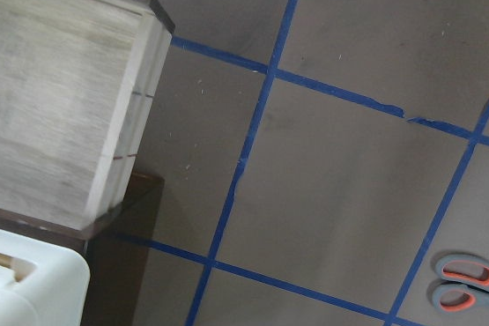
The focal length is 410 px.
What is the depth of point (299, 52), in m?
0.440
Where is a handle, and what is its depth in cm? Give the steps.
Location: (462, 268)
Edges: (474, 286), (483, 259)
Apparent span = sqrt((483 - 474)**2 + (286 - 259)**2) = 28 px
True span ~ 3.4 cm
Depth = focal length * true span / apparent span = 410 * 3.4 / 28 = 49.8 cm
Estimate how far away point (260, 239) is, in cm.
49.8
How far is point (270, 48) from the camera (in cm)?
44.1
